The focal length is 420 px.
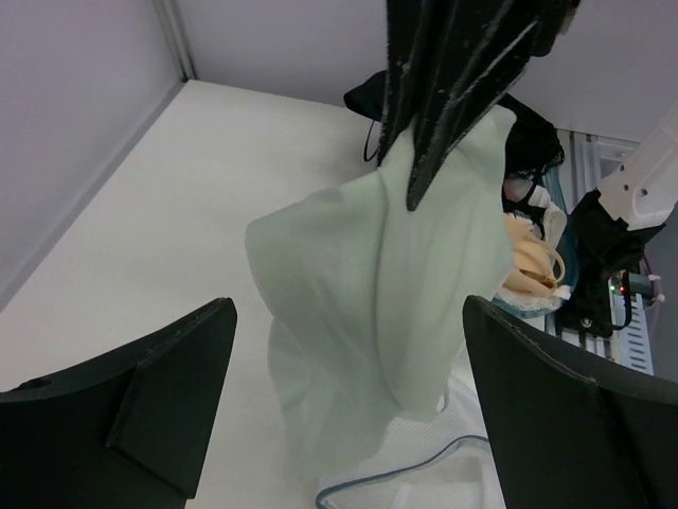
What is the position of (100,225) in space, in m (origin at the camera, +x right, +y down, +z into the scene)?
(-0.371, -0.045, 0.623)

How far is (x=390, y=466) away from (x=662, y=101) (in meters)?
0.710

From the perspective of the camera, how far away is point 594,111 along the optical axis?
2.347 feet

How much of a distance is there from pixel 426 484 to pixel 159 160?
62.8 cm

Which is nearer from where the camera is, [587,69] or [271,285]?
[271,285]

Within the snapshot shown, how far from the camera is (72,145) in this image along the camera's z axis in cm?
63.2

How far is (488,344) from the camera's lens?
12.1 centimetres

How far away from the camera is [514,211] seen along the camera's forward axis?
1.853 feet

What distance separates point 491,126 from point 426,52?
0.066 metres

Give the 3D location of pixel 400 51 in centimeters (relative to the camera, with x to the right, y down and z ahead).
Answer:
(1.8, -6.4, 12.9)

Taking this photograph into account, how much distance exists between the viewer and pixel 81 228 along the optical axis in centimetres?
61.9

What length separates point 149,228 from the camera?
2.036 ft

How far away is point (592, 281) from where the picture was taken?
545 mm

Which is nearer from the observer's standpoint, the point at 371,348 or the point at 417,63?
the point at 417,63

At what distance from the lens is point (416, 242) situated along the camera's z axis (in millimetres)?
160

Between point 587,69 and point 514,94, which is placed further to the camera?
point 514,94

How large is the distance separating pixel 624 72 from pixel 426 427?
0.628 metres
